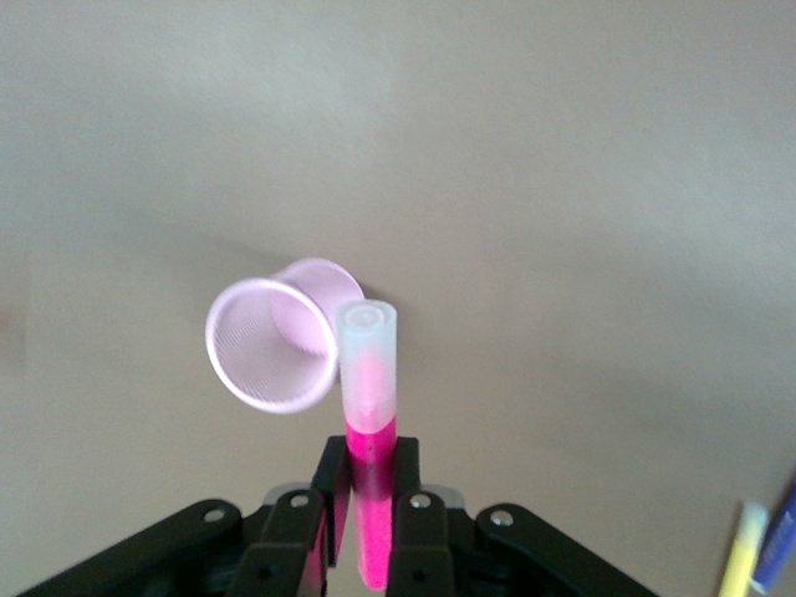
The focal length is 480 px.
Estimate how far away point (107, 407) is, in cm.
46.9
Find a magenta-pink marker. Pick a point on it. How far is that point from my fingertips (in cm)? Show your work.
Where the fingertips would meet: at (371, 485), depth ≈ 16.4 cm
Magenta-pink marker: at (366, 322), depth ≈ 12.0 cm
Forward = object depth - fingertip depth = 12.0 - 16.4 = -4.4 cm
Right of the fingertips ≈ 0.2 cm
Down from the fingertips ≈ -5.8 cm
Total distance = √(forward² + right² + down²) = √((-4.4)² + 0.2² + (-5.8)²) = 7.3 cm
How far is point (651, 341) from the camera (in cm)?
37.0
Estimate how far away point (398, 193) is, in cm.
36.9
